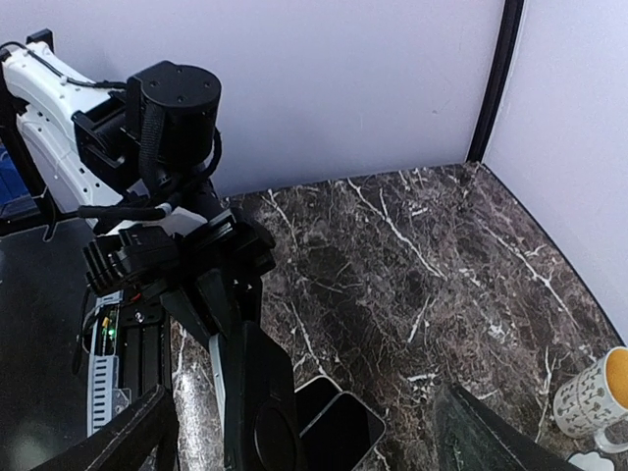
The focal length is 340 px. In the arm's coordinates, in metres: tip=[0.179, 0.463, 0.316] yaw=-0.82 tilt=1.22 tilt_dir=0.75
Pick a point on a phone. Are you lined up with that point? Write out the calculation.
Phone: pixel (345, 432)
Going straight down, the gripper lands at: (303, 454)
Offset right in the image ≈ 0.048 m
Offset up in the image ≈ 0.047 m
Image right, in the arm's axes = (cos(yaw), sin(yaw)) = (cos(-0.82), sin(-0.82)) = (0.682, -0.731)
Image up, in the arm's axes = (-sin(yaw), cos(yaw)) = (0.731, 0.682)
Move = offset right × image right + offset up × image up = 0.048 × (0.682, -0.731) + 0.047 × (0.731, 0.682) = (0.067, -0.003) m
New position = tip + move = (0.179, 0.463) + (0.067, -0.003) = (0.246, 0.460) m
Distance to move = √(0.067² + (-0.003)²) = 0.067 m
Lined up (within 0.02 m)? 0.067 ≥ 0.02, so no
